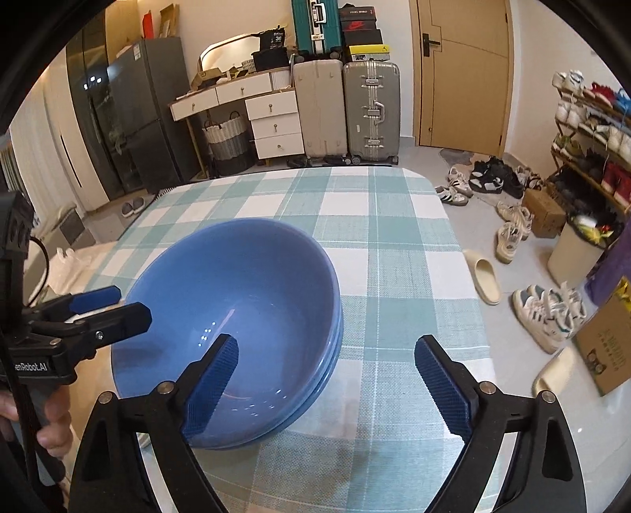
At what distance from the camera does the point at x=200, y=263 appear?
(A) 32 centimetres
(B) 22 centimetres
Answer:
(B)
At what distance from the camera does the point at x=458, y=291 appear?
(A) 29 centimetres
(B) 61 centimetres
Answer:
(A)
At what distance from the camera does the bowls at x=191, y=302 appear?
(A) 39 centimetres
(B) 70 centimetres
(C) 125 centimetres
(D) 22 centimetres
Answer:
(D)
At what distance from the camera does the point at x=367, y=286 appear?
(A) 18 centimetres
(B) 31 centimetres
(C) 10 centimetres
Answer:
(B)
